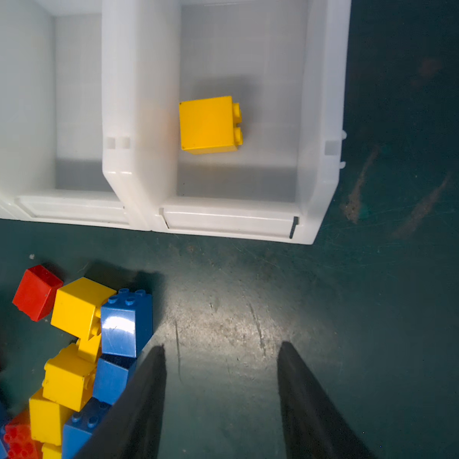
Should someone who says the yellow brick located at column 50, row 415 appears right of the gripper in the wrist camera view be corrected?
yes
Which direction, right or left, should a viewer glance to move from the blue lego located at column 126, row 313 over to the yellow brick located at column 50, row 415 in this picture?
left
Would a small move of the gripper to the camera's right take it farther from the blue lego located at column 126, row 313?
yes
